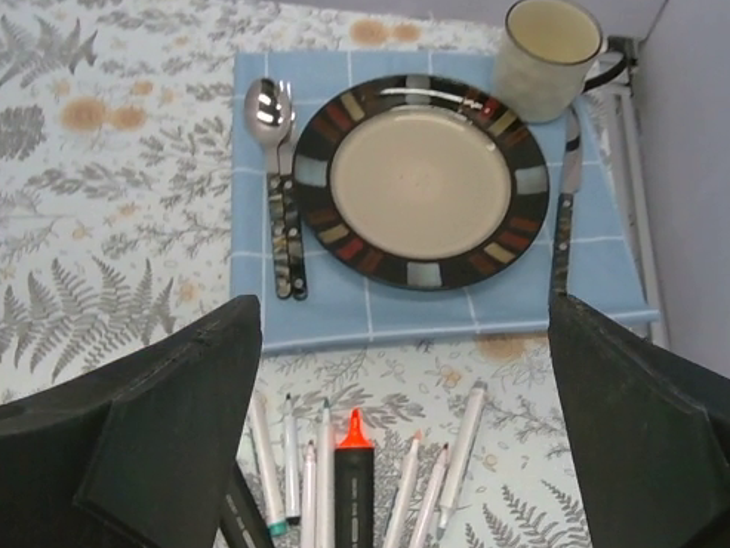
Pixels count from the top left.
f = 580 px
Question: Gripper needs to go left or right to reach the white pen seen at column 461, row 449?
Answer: right

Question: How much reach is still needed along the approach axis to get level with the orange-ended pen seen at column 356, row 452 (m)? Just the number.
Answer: 0.060

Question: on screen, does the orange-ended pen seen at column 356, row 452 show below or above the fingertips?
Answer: below

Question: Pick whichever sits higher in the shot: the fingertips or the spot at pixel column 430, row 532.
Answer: the fingertips

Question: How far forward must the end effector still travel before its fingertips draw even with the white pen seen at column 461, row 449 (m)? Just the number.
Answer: 0.067

